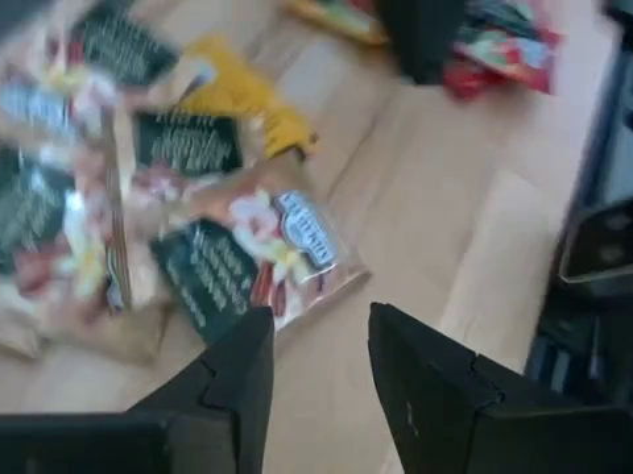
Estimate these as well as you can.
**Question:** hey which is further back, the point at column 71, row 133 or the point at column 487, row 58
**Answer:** The point at column 487, row 58

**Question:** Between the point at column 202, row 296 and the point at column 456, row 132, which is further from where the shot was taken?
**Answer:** The point at column 456, row 132

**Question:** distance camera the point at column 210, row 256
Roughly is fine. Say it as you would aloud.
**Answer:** One hundred fifty millimetres

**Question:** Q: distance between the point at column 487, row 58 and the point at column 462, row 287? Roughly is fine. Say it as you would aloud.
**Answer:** One hundred twenty-eight millimetres

